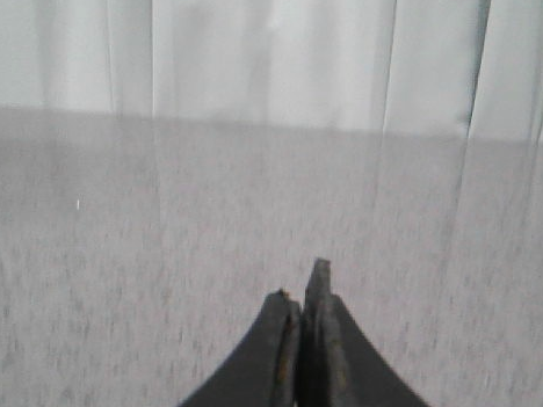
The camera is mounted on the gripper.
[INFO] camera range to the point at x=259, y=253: 40.2 cm.
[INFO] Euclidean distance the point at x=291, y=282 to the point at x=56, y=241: 17.2 cm.
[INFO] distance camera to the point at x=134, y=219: 45.3 cm.
